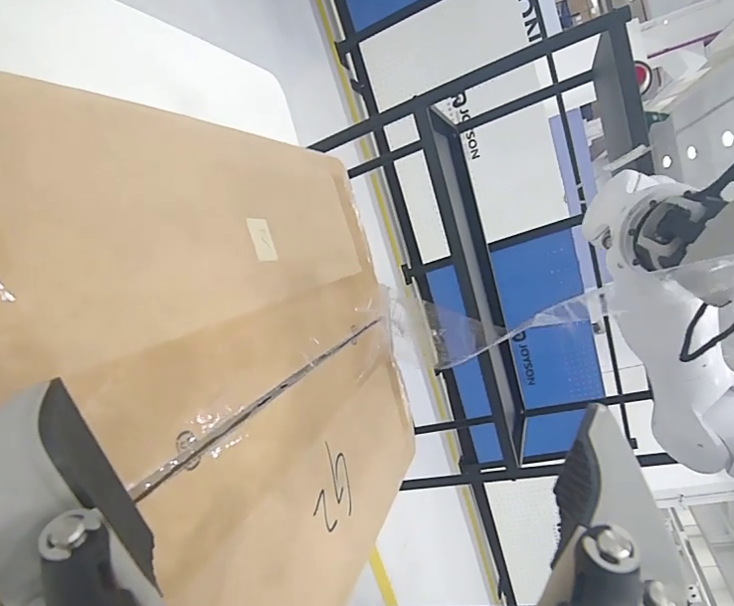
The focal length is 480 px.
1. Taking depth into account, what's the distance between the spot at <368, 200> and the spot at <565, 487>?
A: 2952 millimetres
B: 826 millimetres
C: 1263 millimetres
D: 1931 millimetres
A: 2952 millimetres
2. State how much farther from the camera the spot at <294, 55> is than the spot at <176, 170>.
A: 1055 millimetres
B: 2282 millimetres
B: 2282 millimetres
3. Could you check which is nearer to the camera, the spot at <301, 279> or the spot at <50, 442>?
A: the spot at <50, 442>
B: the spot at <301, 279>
A: the spot at <50, 442>
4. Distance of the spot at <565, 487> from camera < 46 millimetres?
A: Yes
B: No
B: No
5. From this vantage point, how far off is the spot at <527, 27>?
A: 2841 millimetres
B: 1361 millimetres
A: 2841 millimetres
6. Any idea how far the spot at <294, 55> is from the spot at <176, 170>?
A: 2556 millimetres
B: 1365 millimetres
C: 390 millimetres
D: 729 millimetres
A: 2556 millimetres
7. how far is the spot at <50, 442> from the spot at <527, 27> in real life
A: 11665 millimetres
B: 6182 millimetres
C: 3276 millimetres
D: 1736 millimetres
C: 3276 millimetres
